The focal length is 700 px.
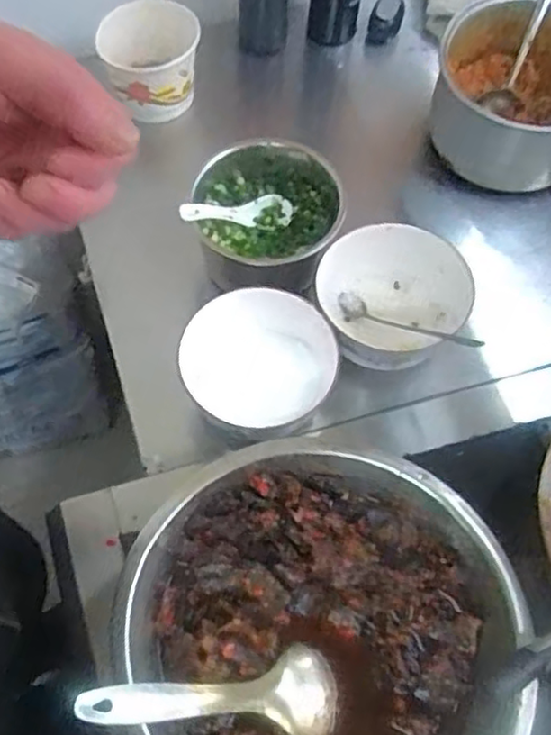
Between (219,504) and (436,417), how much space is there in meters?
0.27

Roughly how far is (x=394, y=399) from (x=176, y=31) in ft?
1.64

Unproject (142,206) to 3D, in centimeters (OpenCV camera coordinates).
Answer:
(-18.1, -20.9, 92.7)

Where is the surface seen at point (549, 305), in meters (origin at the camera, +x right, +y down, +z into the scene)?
(0.283, -0.061, 0.774)

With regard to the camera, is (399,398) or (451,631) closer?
(451,631)

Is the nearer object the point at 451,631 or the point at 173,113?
the point at 451,631

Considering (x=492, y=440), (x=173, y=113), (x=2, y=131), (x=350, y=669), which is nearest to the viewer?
(x=2, y=131)

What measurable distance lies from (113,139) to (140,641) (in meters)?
0.38

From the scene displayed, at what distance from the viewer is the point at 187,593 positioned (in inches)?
21.07

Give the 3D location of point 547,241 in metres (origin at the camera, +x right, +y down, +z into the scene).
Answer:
(0.298, -0.136, 0.827)

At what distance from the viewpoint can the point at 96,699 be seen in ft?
1.50

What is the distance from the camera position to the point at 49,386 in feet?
4.36

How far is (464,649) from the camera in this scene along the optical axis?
53.4 cm

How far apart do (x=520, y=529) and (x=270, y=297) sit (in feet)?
1.00

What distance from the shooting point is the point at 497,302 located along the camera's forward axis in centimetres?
78.0

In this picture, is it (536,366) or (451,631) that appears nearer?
(451,631)

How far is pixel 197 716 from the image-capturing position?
0.48m

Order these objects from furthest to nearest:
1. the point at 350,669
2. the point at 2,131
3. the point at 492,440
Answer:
the point at 492,440, the point at 350,669, the point at 2,131

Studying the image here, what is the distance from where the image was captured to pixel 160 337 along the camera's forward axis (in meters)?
0.95

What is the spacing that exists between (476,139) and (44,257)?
686 mm

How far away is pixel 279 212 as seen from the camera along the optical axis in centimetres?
75.7

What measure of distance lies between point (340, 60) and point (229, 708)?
800mm

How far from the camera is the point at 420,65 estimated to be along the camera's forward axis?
92.8cm
